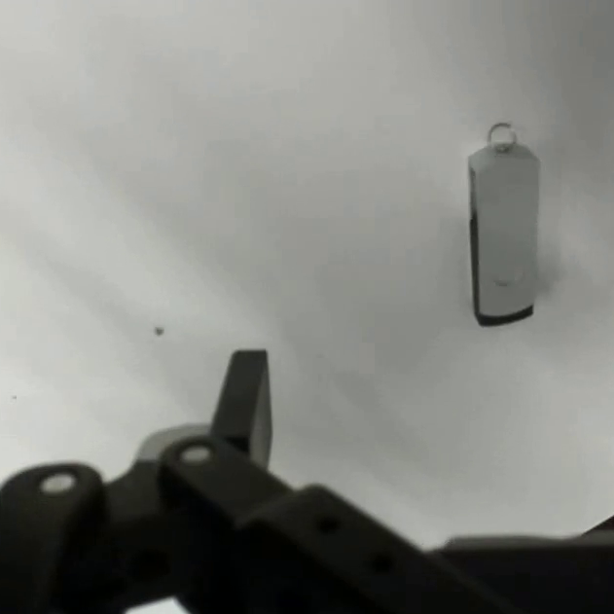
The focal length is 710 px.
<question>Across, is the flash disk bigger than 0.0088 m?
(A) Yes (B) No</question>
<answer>A</answer>
